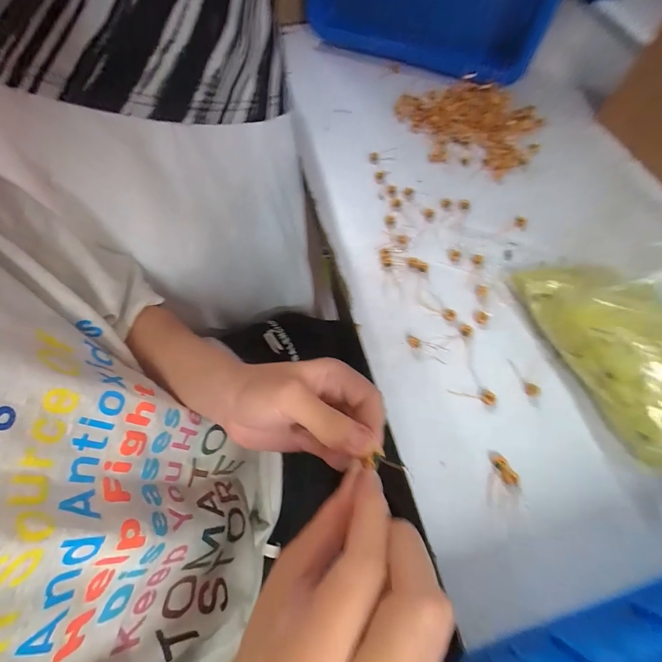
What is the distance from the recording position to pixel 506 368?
31.1 centimetres

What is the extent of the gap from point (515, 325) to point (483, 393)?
7.7 cm

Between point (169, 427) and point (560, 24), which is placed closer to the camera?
point (169, 427)

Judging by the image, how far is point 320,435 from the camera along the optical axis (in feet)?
0.678

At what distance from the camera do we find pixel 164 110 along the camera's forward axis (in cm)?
27.7

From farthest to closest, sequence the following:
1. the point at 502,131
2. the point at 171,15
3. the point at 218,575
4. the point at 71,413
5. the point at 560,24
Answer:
the point at 560,24
the point at 502,131
the point at 218,575
the point at 171,15
the point at 71,413

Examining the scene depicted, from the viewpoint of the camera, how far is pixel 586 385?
0.288 meters

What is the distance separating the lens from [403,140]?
43.7cm

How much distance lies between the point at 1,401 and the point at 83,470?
0.203ft

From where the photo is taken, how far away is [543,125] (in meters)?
0.449

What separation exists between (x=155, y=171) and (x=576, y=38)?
828 mm

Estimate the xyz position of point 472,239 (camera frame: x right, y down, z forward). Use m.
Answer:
(0.158, -0.102, 0.376)

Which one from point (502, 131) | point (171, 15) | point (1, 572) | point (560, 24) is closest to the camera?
point (1, 572)

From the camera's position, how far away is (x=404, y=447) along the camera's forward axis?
0.972ft

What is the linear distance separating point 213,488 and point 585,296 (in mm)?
368

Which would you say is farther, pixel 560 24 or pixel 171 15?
pixel 560 24

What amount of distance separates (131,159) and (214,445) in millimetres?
268

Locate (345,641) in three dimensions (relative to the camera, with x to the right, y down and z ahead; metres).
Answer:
(0.005, 0.115, 0.124)

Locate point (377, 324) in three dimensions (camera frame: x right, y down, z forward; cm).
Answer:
(4.7, -0.6, 33.9)

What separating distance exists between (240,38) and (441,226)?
0.262 m

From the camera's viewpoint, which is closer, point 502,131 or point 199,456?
point 199,456

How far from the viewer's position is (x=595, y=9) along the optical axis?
0.594 meters

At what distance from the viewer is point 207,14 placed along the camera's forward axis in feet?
0.854
